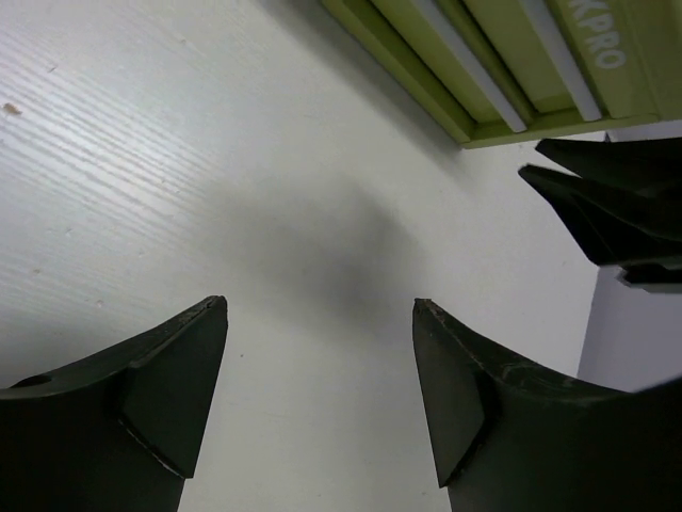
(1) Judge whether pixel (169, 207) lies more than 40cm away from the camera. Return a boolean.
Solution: false
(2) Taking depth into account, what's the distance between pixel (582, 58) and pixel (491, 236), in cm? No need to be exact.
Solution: approximately 24cm
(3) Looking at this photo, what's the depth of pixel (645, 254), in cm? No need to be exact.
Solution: approximately 22cm
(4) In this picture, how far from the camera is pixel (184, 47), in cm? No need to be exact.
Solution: approximately 25cm
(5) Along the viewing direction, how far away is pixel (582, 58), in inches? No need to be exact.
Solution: approximately 11in
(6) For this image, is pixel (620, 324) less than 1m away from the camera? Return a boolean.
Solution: true
